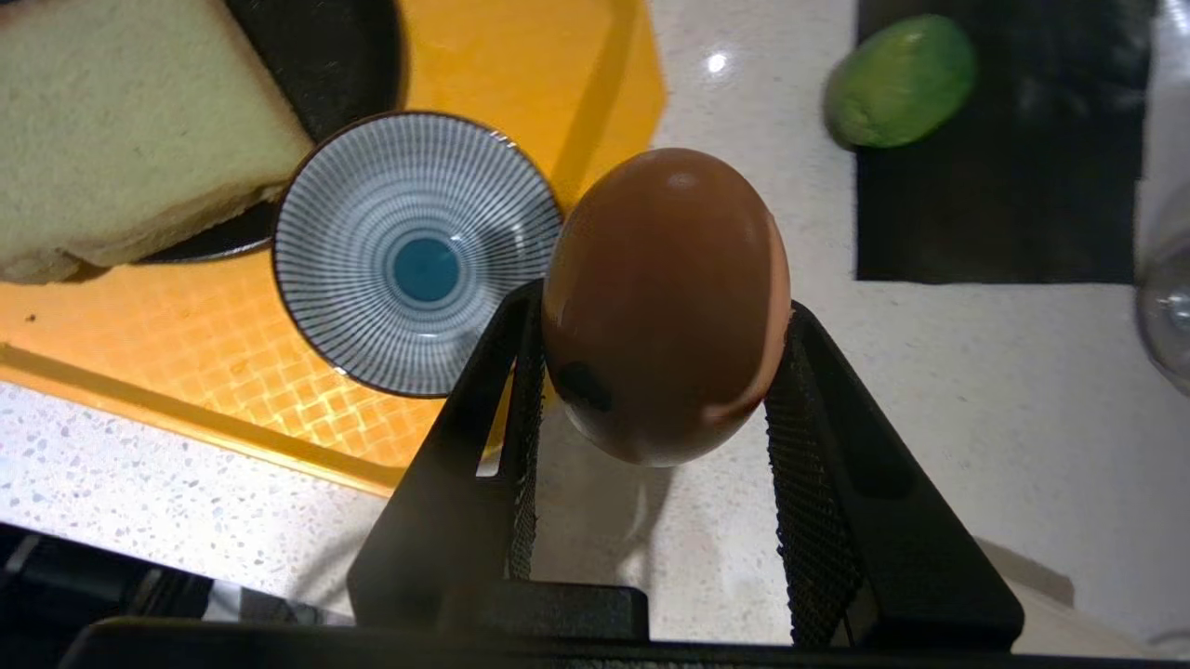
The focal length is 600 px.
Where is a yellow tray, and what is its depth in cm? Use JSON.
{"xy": [163, 342], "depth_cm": 25.9}
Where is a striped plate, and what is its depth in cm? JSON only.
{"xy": [419, 219], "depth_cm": 26.6}
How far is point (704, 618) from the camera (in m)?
0.32
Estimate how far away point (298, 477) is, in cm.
27.0
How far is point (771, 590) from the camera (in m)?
0.33
